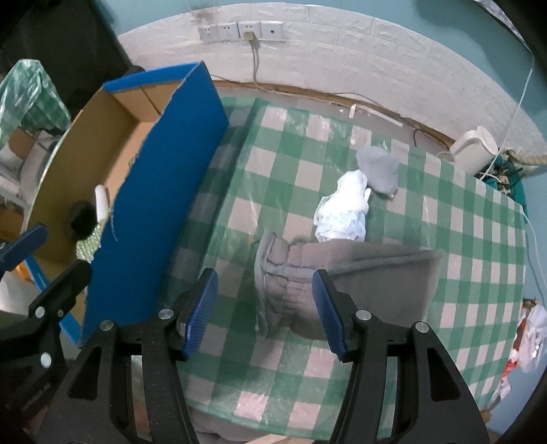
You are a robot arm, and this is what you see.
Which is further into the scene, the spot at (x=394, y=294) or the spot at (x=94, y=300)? the spot at (x=394, y=294)
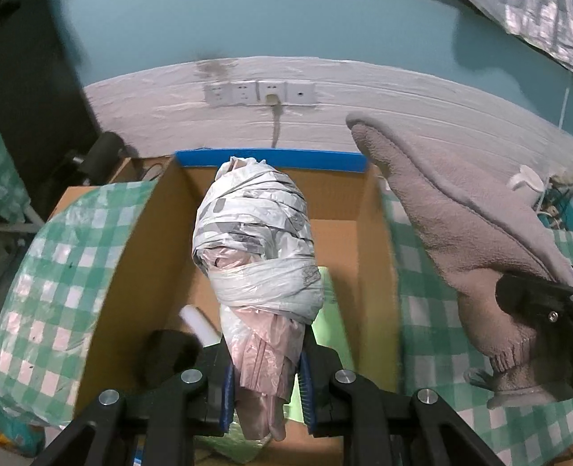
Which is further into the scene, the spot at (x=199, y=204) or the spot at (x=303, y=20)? the spot at (x=303, y=20)
